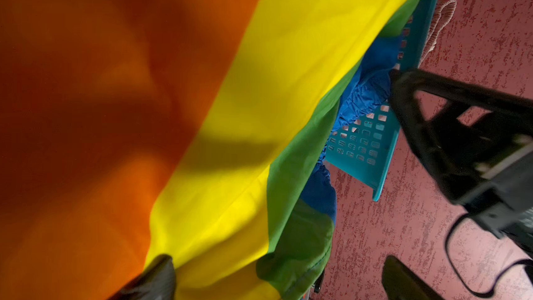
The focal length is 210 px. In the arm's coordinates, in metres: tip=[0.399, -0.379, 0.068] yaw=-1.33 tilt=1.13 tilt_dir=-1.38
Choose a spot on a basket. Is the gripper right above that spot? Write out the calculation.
Basket: at (360, 147)
Going straight down, the gripper lands at: (219, 243)
Gap right in the image ≈ 0.210 m
Gap up in the image ≈ -0.039 m, ignoring height (the point only appears above the landing spot because of the viewpoint)
Image right, in the arm's axes = (cos(yaw), sin(yaw)) = (cos(-1.33), sin(-1.33)) = (0.238, -0.971)
Image up, in the arm's axes = (-sin(yaw), cos(yaw)) = (0.971, 0.238)
Move = gap right · image right + gap up · image up = 0.210 · (0.238, -0.971) + (-0.039) · (0.971, 0.238) = (0.012, -0.213) m
Goal = tip + move = (0.399, -0.379) + (0.012, -0.213) = (0.411, -0.592) m
Length of the move = √(0.012² + (-0.213)²) = 0.213 m
Lined up (within 0.02 m)? 0.213 ≥ 0.02, so no
